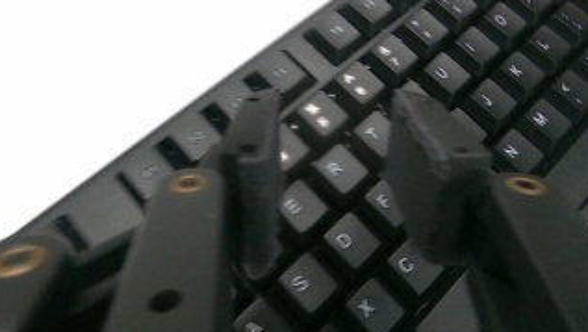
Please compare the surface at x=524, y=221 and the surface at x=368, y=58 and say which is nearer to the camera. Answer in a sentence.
Of the surface at x=524, y=221 and the surface at x=368, y=58, the one in front from the camera's view is the surface at x=524, y=221.
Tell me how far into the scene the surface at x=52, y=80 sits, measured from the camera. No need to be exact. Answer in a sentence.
The scene depth at the surface at x=52, y=80 is 16 centimeters.
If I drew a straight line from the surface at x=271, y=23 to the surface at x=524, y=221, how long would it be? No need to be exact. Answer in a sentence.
The distance from the surface at x=271, y=23 to the surface at x=524, y=221 is 14 centimeters.
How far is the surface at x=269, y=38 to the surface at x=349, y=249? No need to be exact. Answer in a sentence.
From the surface at x=269, y=38 to the surface at x=349, y=249 it is 10 centimeters.
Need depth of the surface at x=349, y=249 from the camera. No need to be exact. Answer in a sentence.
From where the picture was taken, the surface at x=349, y=249 is about 12 centimeters away.
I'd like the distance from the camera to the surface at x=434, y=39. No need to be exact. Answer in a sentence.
Along the camera's viewing axis, the surface at x=434, y=39 is 15 centimeters out.
